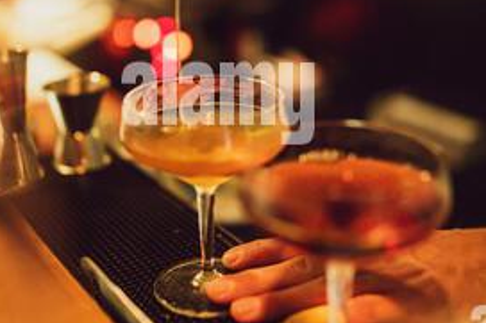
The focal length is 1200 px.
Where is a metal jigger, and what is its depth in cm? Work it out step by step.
Pixel: (15, 127)
Edge pixels: (13, 49), (16, 190)
Size in the image = √((16 - 13)² + (190 - 49)²) = 141 px
Real size ≈ 10.0 cm
Depth = focal length × real size / size in the image = 1200 × 10.0 / 141 = 85.1 cm
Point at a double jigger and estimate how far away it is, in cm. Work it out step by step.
Pixel: (79, 124)
Edge pixels: (77, 72), (79, 175)
Size in the image = √((79 - 77)² + (175 - 72)²) = 103 px
Real size ≈ 7.3 cm
Depth = focal length × real size / size in the image = 1200 × 7.3 / 103 = 85.0 cm
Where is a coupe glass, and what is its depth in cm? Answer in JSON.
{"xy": [347, 232], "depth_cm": 58.3}
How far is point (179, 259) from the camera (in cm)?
72.1
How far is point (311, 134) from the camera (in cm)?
65.6
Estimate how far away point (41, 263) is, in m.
0.715
